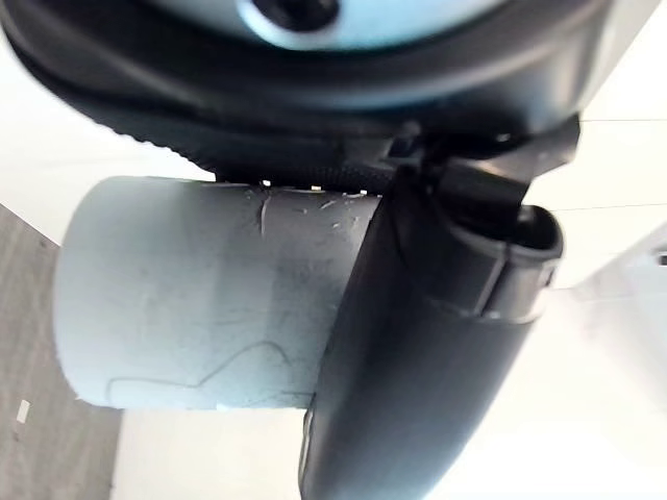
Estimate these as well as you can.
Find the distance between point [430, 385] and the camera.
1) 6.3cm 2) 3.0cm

1)

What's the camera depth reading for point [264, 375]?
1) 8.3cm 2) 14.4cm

1)

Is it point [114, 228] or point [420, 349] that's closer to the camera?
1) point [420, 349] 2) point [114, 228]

1)

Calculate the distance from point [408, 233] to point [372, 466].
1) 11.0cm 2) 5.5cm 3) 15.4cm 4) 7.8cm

2)

